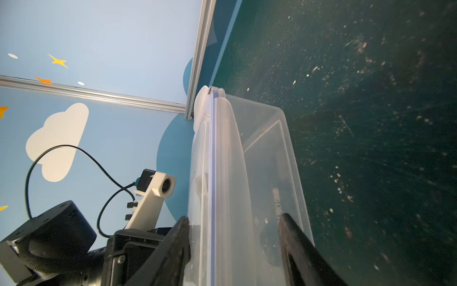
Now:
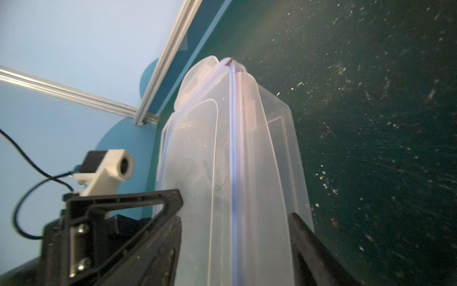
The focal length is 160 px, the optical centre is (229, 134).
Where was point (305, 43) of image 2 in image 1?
[321, 15]
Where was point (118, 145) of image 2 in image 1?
[175, 139]
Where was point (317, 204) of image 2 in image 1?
[331, 210]
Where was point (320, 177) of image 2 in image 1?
[335, 180]
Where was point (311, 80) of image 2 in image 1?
[327, 63]
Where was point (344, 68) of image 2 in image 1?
[364, 44]
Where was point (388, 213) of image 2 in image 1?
[409, 234]
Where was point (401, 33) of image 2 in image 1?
out of view
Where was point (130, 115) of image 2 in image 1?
[181, 111]
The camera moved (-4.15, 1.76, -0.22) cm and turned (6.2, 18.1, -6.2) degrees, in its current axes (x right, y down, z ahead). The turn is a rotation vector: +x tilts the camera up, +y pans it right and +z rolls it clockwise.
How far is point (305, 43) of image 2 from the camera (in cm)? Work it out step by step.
Same point in image 1: (321, 15)
Lens distortion: small, but non-square pixels can throw off triangulation
Depth ≈ 17.5 cm
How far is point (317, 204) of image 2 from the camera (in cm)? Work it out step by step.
Same point in image 1: (331, 210)
Lens distortion: small, but non-square pixels can throw off triangulation
Depth ≈ 12.8 cm
